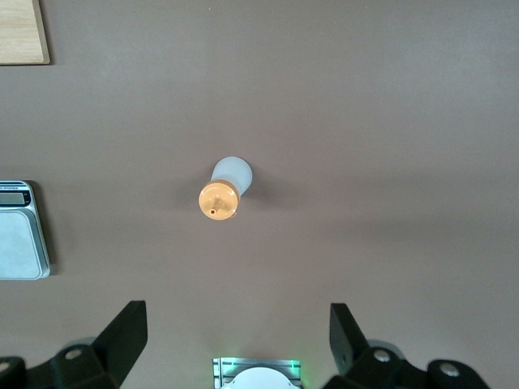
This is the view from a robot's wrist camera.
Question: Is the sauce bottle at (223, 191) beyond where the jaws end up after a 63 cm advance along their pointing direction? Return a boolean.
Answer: False

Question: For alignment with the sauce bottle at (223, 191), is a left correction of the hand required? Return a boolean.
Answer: True

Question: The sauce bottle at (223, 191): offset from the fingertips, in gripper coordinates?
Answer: Left 3.7 cm; up 3.6 cm; forward 25.7 cm

